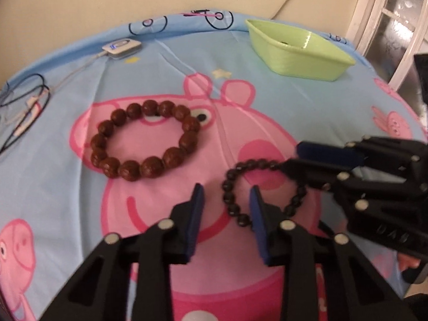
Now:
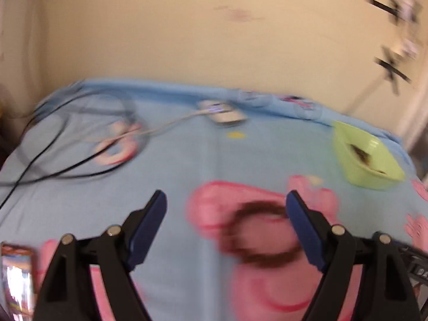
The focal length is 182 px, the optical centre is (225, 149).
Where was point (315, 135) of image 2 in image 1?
[229, 40]
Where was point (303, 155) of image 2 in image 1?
[207, 57]
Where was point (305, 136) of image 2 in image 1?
[214, 42]
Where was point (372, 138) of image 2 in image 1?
[303, 32]
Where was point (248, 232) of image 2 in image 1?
[123, 142]
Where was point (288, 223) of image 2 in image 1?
[173, 122]
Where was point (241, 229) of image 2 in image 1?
[115, 140]
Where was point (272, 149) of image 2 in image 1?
[167, 59]
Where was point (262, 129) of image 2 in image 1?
[161, 47]
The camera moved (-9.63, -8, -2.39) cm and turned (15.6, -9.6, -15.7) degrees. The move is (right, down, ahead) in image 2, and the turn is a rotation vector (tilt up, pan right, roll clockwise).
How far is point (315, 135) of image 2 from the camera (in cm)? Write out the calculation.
In image 1: (229, 40)
Lens distortion: too large to triangulate
Depth by eye ≈ 39.0 cm
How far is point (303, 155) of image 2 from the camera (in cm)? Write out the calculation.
In image 1: (207, 57)
Lens distortion: too large to triangulate
Depth by eye ≈ 31.9 cm
